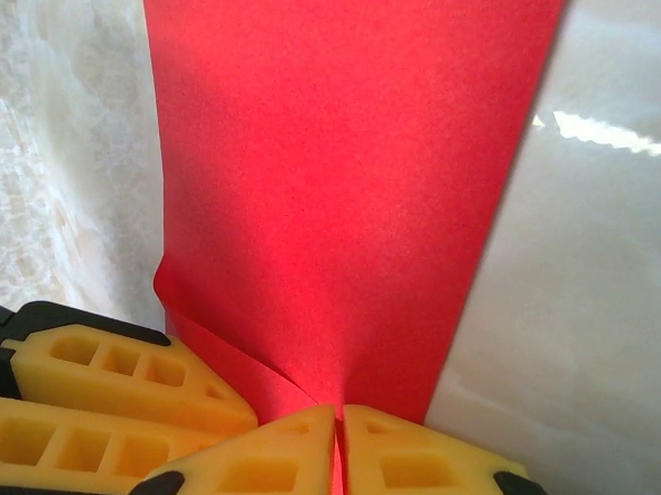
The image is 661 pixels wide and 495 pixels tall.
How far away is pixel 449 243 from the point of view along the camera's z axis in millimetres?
67

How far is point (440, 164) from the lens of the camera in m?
0.065

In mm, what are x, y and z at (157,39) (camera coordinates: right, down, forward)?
(-44, -53, 113)

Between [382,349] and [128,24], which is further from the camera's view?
[128,24]

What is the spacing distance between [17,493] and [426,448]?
7.3 centimetres

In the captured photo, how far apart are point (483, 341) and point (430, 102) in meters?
0.037

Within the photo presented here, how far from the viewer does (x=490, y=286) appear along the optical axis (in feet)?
0.212

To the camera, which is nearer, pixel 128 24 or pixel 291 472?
pixel 291 472

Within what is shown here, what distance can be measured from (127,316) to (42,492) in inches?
3.90

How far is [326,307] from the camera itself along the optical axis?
0.090 metres

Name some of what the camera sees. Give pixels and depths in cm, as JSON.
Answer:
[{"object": "sheet", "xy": [350, 176], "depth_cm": 7.8}]

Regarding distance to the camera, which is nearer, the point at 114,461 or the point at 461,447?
the point at 461,447

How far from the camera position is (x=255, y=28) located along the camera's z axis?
0.087 meters

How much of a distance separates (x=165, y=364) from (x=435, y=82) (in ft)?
0.342

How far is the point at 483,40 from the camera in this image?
2.28 inches

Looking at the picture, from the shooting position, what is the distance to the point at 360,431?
7.5 cm

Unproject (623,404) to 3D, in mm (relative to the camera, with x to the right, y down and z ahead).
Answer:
(38, 20, 55)

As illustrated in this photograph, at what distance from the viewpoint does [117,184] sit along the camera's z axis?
0.151 meters
